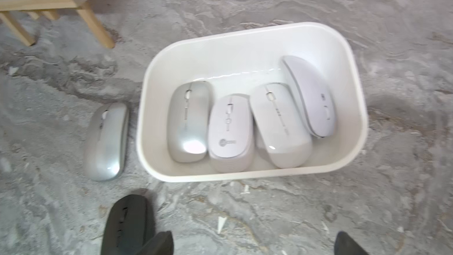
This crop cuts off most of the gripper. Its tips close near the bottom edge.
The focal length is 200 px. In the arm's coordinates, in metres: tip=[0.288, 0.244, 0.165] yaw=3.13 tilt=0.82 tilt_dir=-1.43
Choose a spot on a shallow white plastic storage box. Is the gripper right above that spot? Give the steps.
Shallow white plastic storage box: pixel (248, 176)
Spot straight below the gripper: (273, 220)
Gap right in the image ≈ -0.020 m
Gap up in the image ≈ 0.042 m
Image right, in the arm's axes = (cos(yaw), sin(yaw)) = (cos(3.13), sin(3.13)) = (-1.000, 0.012)
Image up, in the arm's axes = (-sin(yaw), cos(yaw)) = (-0.012, -1.000)
Move = gap right × image right + gap up × image up = -0.020 × (-1.000, 0.012) + 0.042 × (-0.012, -1.000) = (0.019, -0.042) m
Goal = tip + move = (0.288, 0.244) + (0.019, -0.042) = (0.307, 0.202) m
Length of the move = √(0.019² + (-0.042)²) = 0.046 m
Lined up (within 0.02 m)? 0.046 ≥ 0.02, so no
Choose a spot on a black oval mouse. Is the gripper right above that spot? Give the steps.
Black oval mouse: pixel (125, 236)
Spot straight below the gripper: (273, 220)
Gap right in the image ≈ -0.171 m
Gap up in the image ≈ -0.018 m
Image right, in the arm's axes = (cos(yaw), sin(yaw)) = (cos(3.13), sin(3.13)) = (-1.000, 0.012)
Image up, in the arm's axes = (-sin(yaw), cos(yaw)) = (-0.012, -1.000)
Move = gap right × image right + gap up × image up = -0.171 × (-1.000, 0.012) + (-0.018) × (-0.012, -1.000) = (0.171, 0.016) m
Goal = tip + move = (0.288, 0.244) + (0.171, 0.016) = (0.459, 0.260) m
Length of the move = √(0.171² + 0.016²) = 0.172 m
Lined up (within 0.02 m)? 0.172 ≥ 0.02, so no
